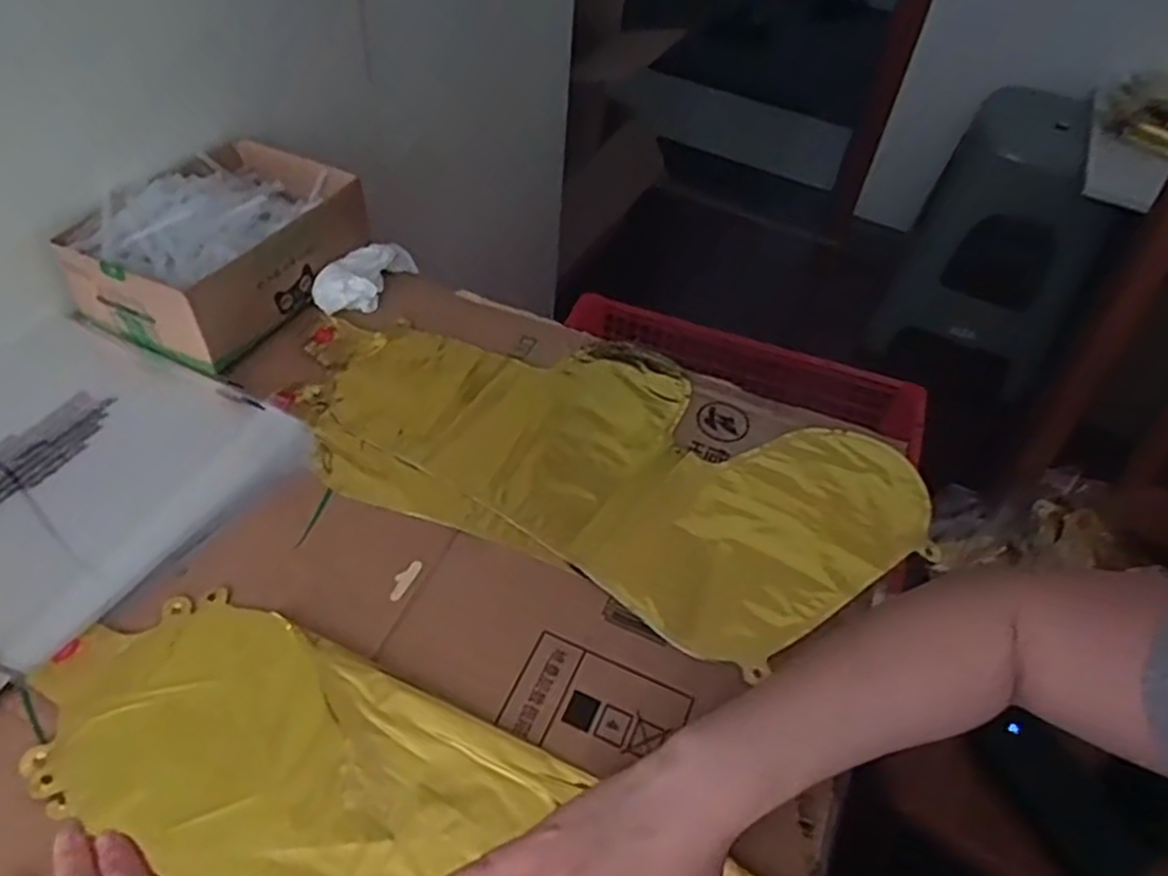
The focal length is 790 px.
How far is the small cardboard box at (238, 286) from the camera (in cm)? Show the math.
Opposite edges: (96, 323), (359, 178)
Real span ≈ 22.5 cm
Apparent span = √((359 - 96)² + (323 - 178)²) = 300 px
Distance from the camera = focal length × real span / apparent span = 790 × 22.5 / 300 = 59.2 cm
